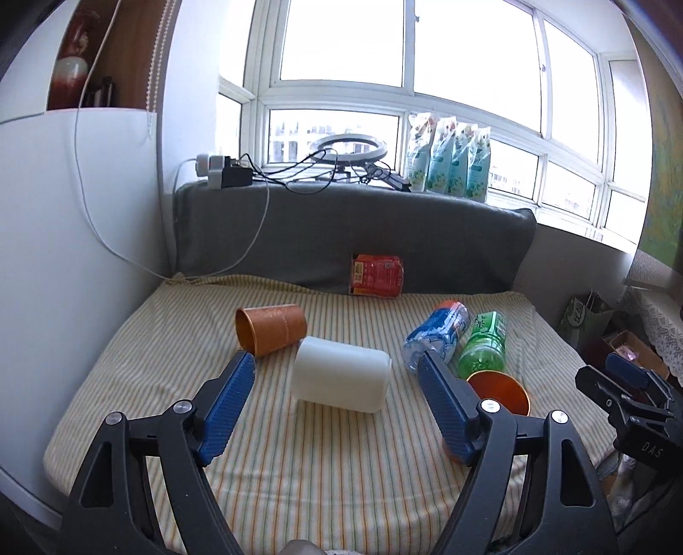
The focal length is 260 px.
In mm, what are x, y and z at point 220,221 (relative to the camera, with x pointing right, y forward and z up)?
(-240, 497, 129)

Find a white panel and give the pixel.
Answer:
(64, 256)

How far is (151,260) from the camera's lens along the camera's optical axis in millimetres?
481

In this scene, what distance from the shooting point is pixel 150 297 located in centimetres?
43.2

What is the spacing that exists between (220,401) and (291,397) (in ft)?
0.744

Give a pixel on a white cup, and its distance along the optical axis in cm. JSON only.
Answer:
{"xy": [342, 374], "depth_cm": 24.8}

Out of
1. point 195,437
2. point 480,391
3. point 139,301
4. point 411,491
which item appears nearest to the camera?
point 195,437

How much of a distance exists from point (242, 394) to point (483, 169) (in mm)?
771

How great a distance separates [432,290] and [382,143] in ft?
1.646

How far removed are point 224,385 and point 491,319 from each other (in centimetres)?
37.2

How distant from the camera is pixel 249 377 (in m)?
0.108

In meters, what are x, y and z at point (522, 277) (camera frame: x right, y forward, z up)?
(0.487, 0.565, 0.017)

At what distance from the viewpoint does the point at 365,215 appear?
49.2cm

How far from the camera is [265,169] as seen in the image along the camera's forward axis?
3.653 feet

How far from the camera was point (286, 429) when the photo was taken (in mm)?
242

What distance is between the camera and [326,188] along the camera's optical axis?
473 millimetres

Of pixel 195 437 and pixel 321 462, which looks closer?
pixel 195 437

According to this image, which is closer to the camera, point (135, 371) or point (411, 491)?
point (411, 491)

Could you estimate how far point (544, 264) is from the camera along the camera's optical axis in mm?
545
